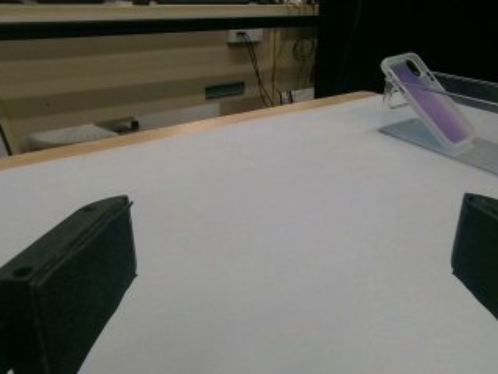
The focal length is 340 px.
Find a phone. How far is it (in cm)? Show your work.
Position in the image: (411, 77)
Opposite edges: (395, 56), (466, 147)
Apparent span = sqrt((466 - 395)**2 + (147 - 56)**2) = 115 px
Actual span ~ 15.3 cm
Distance from the camera = focal length * actual span / apparent span = 340 * 15.3 / 115 = 45.2 cm
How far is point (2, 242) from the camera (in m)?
0.256
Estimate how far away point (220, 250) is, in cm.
25.3
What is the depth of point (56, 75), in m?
1.217
